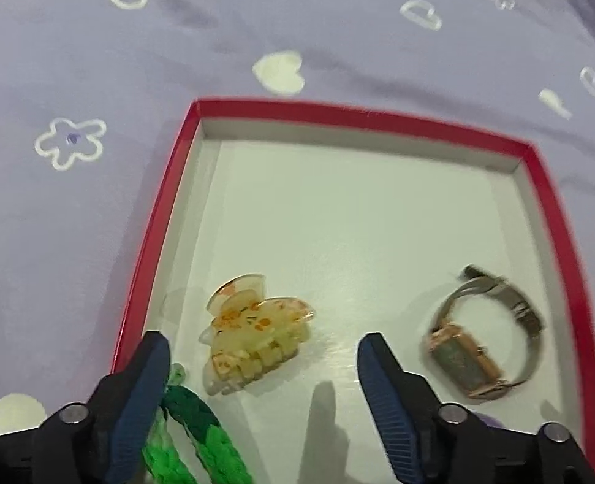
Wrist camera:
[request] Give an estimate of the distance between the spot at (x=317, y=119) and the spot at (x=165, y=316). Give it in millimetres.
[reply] ~132 mm
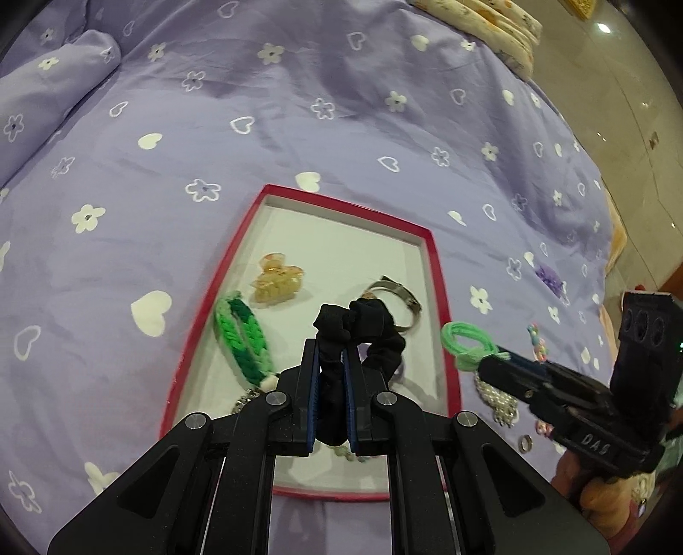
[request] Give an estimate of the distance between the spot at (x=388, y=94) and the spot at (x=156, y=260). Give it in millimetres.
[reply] ~453 mm
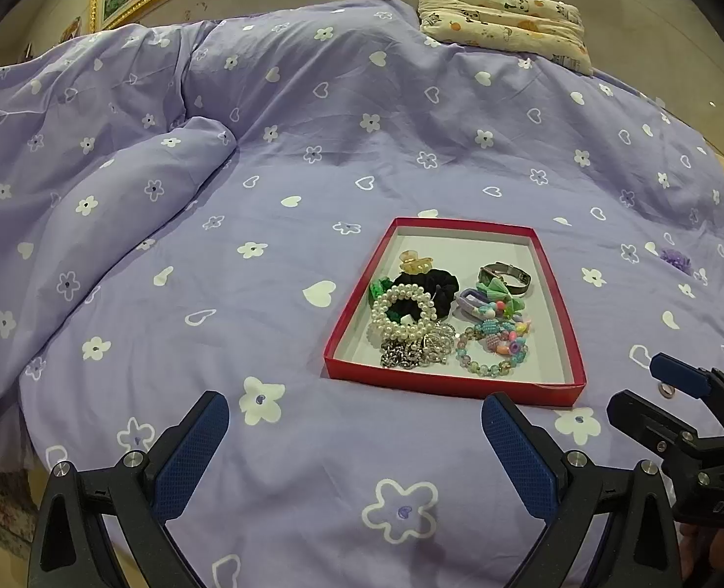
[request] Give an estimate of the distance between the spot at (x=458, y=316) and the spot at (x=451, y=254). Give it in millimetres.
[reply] ~129 mm
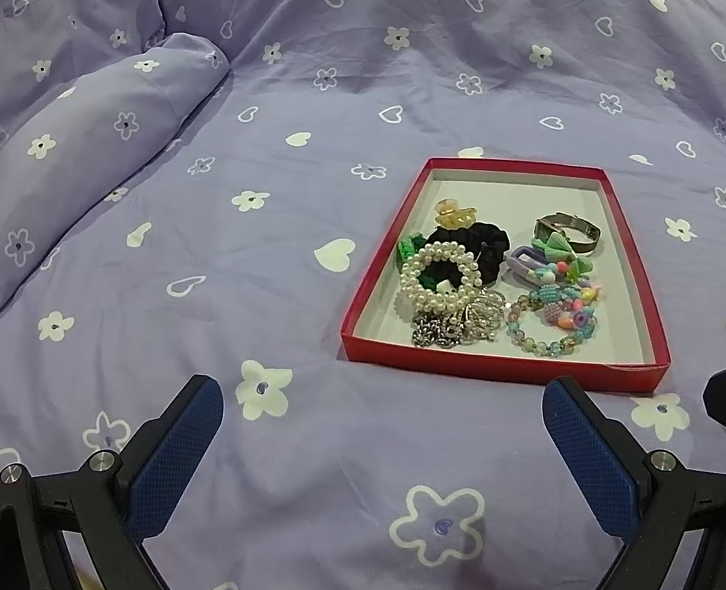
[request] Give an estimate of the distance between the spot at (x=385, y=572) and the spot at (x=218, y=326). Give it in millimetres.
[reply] ~206 mm
